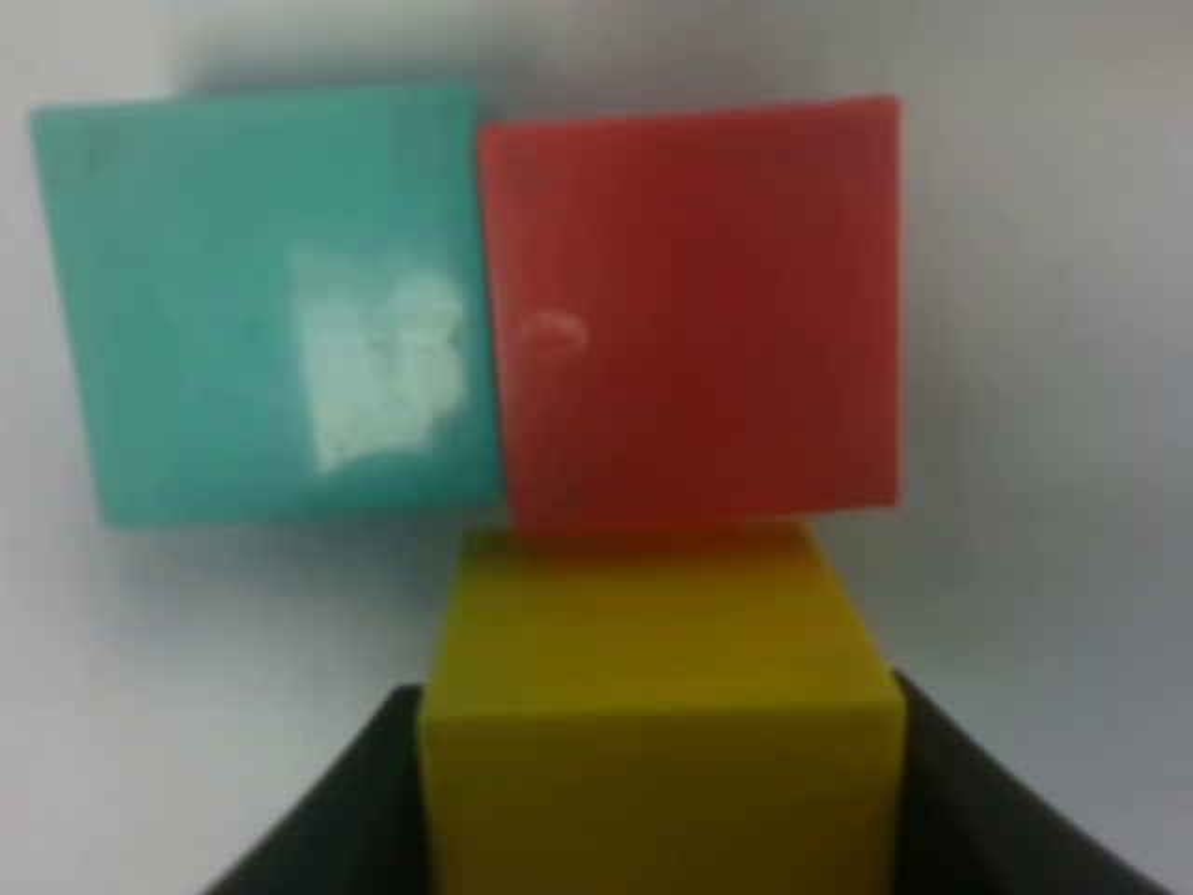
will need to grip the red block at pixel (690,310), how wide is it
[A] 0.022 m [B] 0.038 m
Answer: [B]
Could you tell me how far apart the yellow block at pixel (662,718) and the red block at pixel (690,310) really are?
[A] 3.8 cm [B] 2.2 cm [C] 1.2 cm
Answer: [A]
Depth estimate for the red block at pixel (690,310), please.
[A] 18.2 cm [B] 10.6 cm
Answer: [B]
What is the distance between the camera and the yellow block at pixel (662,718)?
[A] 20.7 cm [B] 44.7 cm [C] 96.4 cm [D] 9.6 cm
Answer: [D]
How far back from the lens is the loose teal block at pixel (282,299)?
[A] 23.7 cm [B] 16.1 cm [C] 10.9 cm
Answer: [C]
